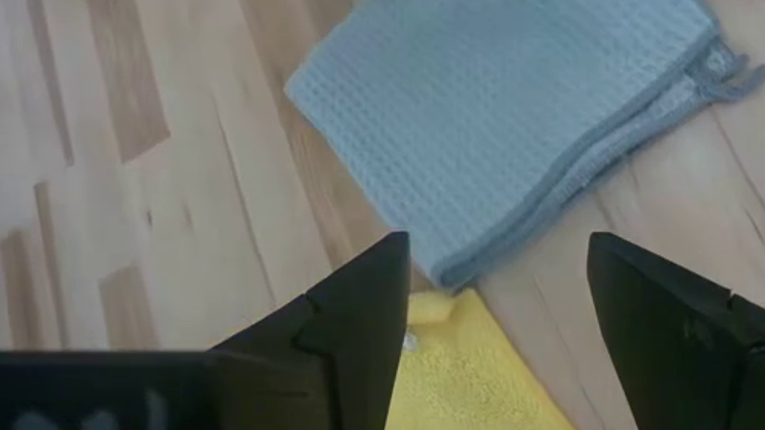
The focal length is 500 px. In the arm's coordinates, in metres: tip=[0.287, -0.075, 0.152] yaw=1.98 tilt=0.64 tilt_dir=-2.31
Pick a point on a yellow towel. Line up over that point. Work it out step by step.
Yellow towel: pixel (469, 392)
Spot straight below the gripper: (563, 264)
Offset right in the picture ≈ -0.051 m
Offset up in the picture ≈ -0.066 m
Picture right, in the arm's axes = (cos(yaw), sin(yaw)) = (cos(1.98), sin(1.98)) = (-0.398, 0.917)
Picture up, in the arm's axes = (-sin(yaw), cos(yaw)) = (-0.917, -0.398)
Move = offset right × picture right + offset up × picture up = -0.051 × (-0.398, 0.917) + (-0.066) × (-0.917, -0.398) = (0.081, -0.020) m
Target = tip + move = (0.287, -0.075) + (0.081, -0.020) = (0.368, -0.095) m
Length of the move = √(0.081² + (-0.020)²) = 0.083 m
Already lined up (within 0.02 m)? 0.083 ≥ 0.02, so no
